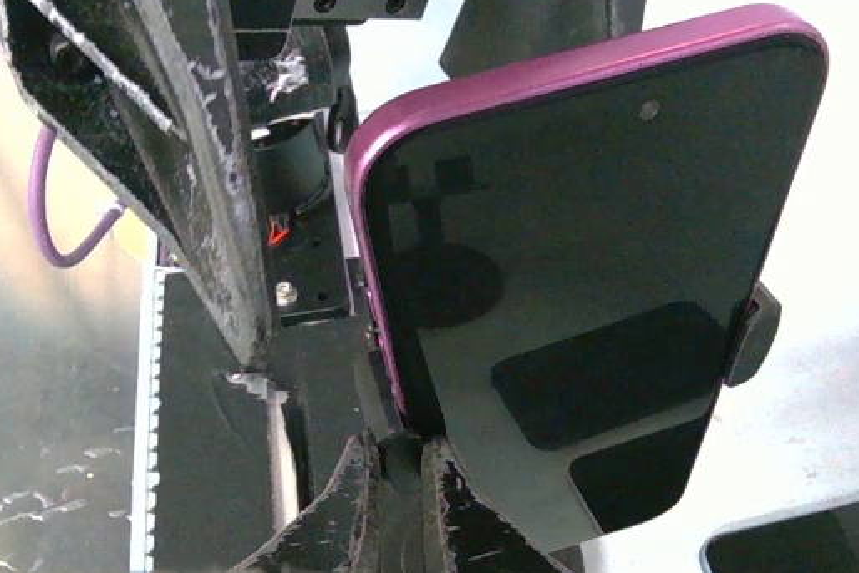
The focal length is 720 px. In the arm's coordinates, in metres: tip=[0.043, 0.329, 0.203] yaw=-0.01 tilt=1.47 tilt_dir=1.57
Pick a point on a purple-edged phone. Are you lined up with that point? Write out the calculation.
Purple-edged phone: pixel (570, 177)
Where the gripper would land if lowered vertically: (403, 453)
Gap right in the picture ≈ 0.027 m
Gap up in the picture ≈ 0.012 m
Picture right, in the arm's axes = (cos(yaw), sin(yaw)) = (cos(-0.01), sin(-0.01)) = (1.000, -0.010)
Picture up, in the arm's axes = (-sin(yaw), cos(yaw)) = (0.010, 1.000)
Move = gap right × picture right + gap up × picture up = 0.027 × (1.000, -0.010) + 0.012 × (0.010, 1.000) = (0.027, 0.012) m
Target = tip + move = (0.043, 0.329) + (0.027, 0.012) = (0.070, 0.341) m
Distance to move = √(0.027² + 0.012²) = 0.030 m
Lined up (within 0.02 m)? 0.030 ≥ 0.02, so no
